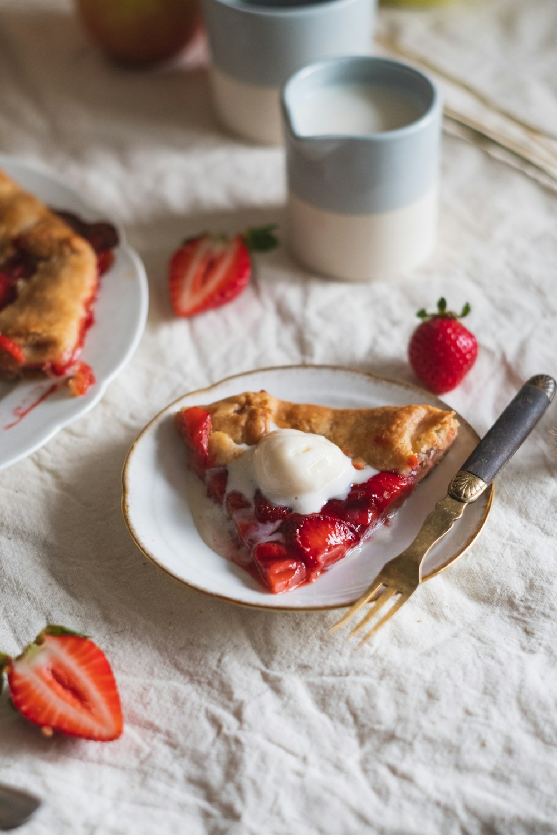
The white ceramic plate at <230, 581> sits 19.1 inches from the camera.
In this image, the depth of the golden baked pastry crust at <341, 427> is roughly 20.9 inches.
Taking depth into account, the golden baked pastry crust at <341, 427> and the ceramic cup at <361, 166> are 5.5 inches apart.
